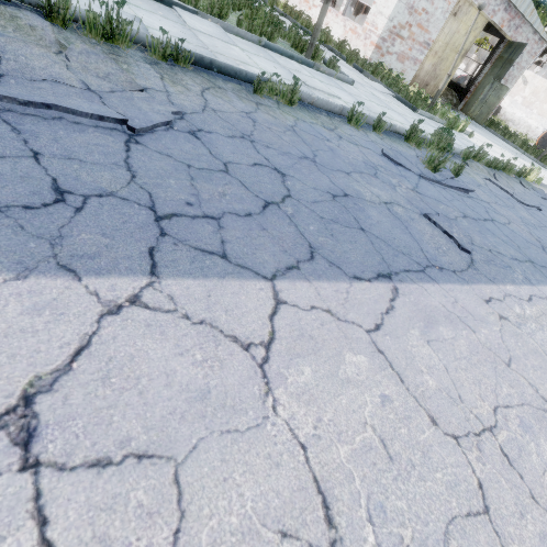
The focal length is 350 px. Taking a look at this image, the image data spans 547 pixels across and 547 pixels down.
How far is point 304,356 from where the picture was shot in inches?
68.6

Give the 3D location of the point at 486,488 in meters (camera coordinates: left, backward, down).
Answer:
(-1.02, -1.54, 1.03)

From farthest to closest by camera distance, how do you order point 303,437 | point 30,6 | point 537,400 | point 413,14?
point 413,14 → point 30,6 → point 537,400 → point 303,437

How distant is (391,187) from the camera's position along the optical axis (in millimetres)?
4513

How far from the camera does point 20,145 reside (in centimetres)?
215

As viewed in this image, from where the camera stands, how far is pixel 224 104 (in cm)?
418

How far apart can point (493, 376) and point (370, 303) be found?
3.22 ft

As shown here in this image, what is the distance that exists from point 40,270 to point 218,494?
3.82 ft

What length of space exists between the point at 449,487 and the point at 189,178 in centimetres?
244

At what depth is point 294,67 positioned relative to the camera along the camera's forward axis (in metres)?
8.08

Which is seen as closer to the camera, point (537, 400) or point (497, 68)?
point (537, 400)

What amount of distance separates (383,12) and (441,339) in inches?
717

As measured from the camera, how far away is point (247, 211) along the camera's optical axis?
103 inches

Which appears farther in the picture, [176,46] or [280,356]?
[176,46]

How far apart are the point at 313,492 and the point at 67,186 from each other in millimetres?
1968

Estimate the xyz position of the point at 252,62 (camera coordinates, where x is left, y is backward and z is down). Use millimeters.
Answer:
(349, -6564, -3673)

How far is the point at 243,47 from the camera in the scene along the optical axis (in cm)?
720

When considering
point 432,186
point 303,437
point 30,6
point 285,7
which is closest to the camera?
point 303,437

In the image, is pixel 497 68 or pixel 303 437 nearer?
pixel 303 437

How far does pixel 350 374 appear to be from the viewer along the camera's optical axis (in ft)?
5.81

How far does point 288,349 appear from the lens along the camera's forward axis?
5.69 feet

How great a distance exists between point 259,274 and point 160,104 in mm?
2161

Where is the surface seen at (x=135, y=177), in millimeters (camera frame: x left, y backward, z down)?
(869, -2366, -598)
